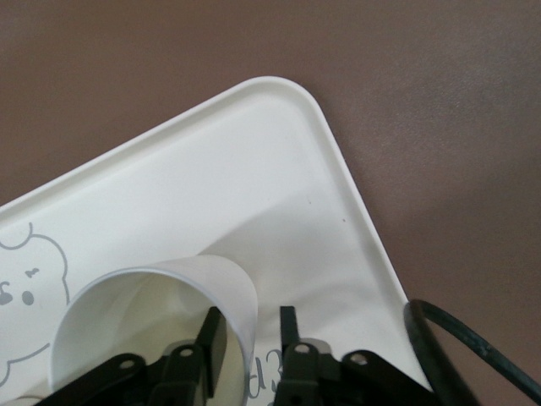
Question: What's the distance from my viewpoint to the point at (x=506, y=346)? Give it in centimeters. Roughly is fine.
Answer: 18 cm

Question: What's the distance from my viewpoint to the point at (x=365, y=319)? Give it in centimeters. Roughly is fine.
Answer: 19 cm

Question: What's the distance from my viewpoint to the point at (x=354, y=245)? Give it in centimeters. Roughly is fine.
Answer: 19 cm

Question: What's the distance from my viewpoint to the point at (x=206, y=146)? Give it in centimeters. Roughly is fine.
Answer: 20 cm

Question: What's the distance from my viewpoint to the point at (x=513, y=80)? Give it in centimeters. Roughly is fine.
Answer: 18 cm

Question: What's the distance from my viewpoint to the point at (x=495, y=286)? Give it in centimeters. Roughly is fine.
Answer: 18 cm

